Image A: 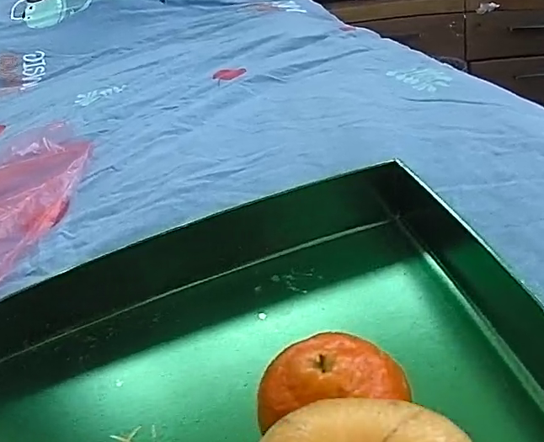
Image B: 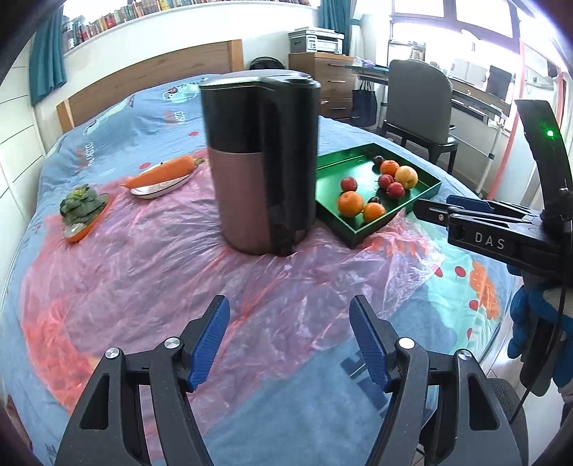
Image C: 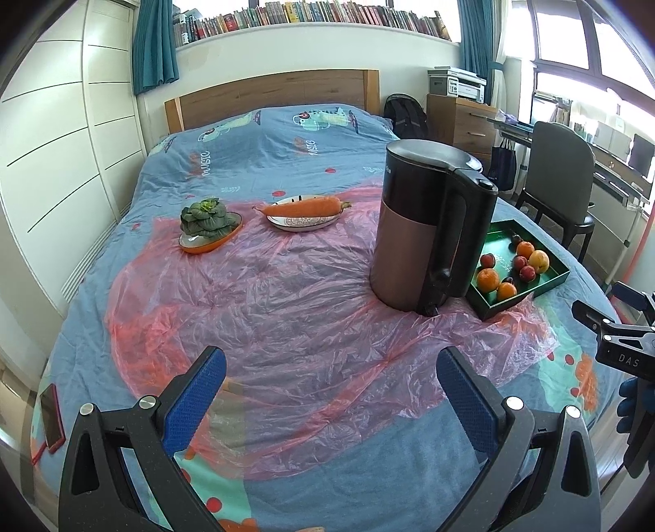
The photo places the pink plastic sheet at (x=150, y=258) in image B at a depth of 30.0 cm.
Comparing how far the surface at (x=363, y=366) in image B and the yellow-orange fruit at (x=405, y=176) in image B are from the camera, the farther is the yellow-orange fruit at (x=405, y=176) in image B.
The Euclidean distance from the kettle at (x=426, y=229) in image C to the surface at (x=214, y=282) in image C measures 37.4 cm.
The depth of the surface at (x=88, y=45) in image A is 101.1 cm.
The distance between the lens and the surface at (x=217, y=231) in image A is 24.2 cm.
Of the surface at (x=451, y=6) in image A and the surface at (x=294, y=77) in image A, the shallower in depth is the surface at (x=294, y=77) in image A.
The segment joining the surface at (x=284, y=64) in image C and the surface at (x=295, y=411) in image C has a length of 195.4 cm.
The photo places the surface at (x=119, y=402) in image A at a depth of 19.6 cm.
